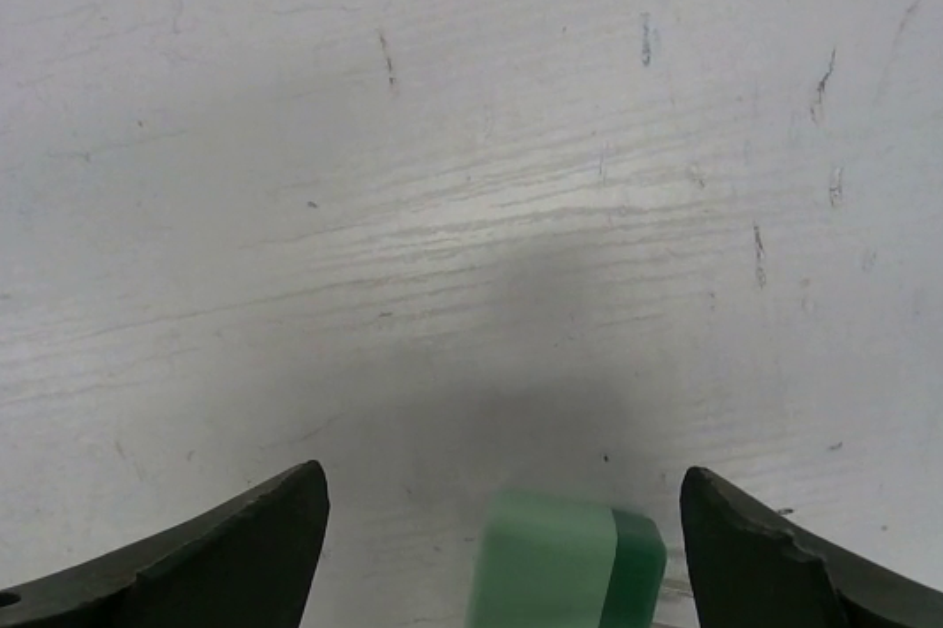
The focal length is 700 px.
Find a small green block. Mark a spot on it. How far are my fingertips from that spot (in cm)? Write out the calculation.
Where the fingertips would meet: at (501, 484), depth ≈ 14.9 cm
Small green block: at (568, 572), depth ≈ 16.4 cm
Ahead = object depth - fingertip depth = 16.4 - 14.9 = 1.5 cm
Right of the fingertips ≈ 1.5 cm
Down from the fingertips ≈ 2.3 cm
Distance = √(ahead² + right² + down²) = √(1.5² + 1.5² + 2.3²) = 3.1 cm
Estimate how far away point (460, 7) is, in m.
0.166
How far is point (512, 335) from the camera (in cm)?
18.0
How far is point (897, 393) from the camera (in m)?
0.183
